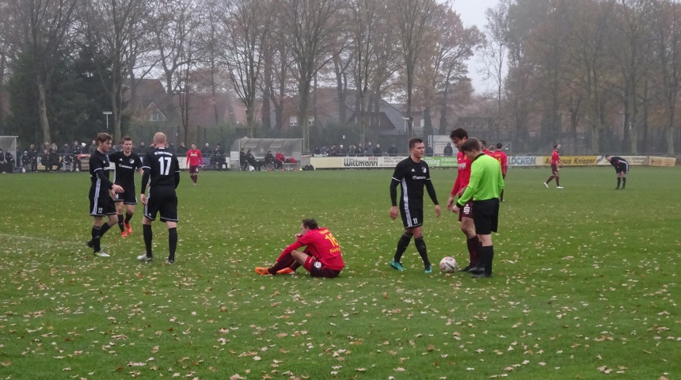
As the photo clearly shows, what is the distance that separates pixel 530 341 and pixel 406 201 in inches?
182

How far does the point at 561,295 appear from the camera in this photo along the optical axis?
9867mm

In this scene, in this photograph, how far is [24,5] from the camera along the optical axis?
181 feet

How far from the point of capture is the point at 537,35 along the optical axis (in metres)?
77.9

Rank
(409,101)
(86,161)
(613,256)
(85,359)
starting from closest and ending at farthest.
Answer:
(85,359), (613,256), (86,161), (409,101)

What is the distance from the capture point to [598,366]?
672cm

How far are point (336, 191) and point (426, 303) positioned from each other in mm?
22448

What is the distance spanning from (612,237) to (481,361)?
32.6 feet

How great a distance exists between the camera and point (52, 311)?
8961 millimetres

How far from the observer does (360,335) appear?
781 centimetres

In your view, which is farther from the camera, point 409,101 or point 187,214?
point 409,101

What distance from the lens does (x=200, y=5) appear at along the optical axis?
66938 millimetres

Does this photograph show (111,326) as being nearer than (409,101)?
Yes

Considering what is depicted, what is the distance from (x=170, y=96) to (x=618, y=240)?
65436mm

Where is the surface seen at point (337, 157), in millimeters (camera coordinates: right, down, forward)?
(-212, -2454, 61969)

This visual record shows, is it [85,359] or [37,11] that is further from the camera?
[37,11]

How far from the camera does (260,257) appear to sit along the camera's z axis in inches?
535

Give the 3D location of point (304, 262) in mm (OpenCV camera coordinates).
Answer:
(-505, 1016, 11352)

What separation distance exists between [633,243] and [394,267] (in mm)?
5363

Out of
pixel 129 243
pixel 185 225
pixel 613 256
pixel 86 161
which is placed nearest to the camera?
pixel 613 256

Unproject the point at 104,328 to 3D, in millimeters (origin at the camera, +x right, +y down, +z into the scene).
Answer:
(-2361, 1393, 8117)

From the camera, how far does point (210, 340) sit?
7633 mm

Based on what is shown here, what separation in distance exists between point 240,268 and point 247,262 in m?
0.70
